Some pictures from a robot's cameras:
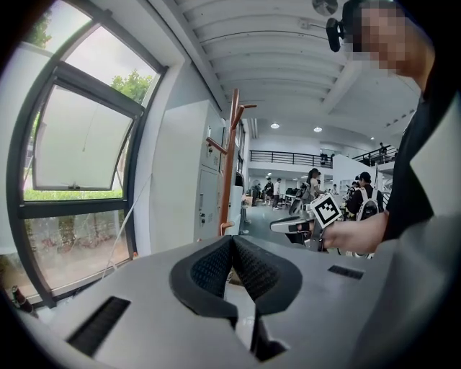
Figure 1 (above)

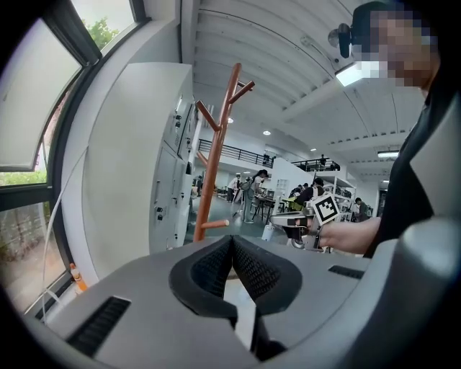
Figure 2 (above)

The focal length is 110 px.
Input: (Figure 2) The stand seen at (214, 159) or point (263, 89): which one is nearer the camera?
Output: stand seen at (214, 159)
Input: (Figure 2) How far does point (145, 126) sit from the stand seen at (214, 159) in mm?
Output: 359
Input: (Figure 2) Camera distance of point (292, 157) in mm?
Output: 4796
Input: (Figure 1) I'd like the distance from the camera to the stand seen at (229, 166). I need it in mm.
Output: 404
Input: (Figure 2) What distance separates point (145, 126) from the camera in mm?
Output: 355
